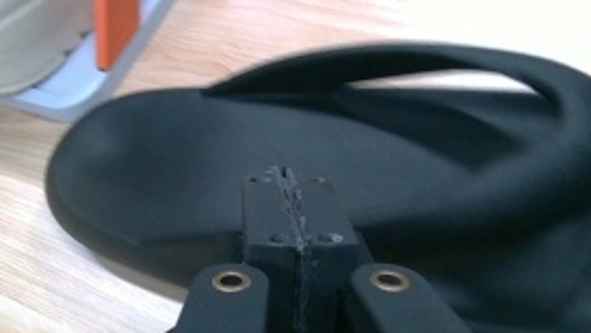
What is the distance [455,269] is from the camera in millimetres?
177

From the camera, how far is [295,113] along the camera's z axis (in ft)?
0.752

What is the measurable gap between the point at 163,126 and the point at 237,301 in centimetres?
17.3

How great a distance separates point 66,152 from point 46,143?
0.136ft

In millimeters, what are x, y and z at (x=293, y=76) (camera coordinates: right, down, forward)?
(-2, -43, 228)

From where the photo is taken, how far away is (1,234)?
0.217 m

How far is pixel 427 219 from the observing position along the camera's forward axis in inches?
6.19

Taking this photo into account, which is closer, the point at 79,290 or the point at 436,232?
the point at 436,232

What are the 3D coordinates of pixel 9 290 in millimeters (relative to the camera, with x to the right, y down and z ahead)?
(-131, 57, 201)

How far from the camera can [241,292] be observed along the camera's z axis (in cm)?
6.9

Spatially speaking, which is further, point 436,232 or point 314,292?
point 436,232

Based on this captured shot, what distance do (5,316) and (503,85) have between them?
252 millimetres

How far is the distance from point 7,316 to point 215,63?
166 mm

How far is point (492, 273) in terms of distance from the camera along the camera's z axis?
0.178 meters

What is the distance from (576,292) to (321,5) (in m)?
0.194

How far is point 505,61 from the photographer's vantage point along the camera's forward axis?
8.00 inches

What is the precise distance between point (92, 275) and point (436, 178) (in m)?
0.157

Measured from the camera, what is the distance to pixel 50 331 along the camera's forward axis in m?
0.190

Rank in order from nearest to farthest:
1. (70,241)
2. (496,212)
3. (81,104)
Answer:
(496,212)
(70,241)
(81,104)

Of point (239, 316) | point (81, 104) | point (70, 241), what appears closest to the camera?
point (239, 316)

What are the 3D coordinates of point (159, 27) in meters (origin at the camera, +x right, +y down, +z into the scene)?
(-0.084, -0.086, 0.284)

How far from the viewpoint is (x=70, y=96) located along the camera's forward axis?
0.244 m
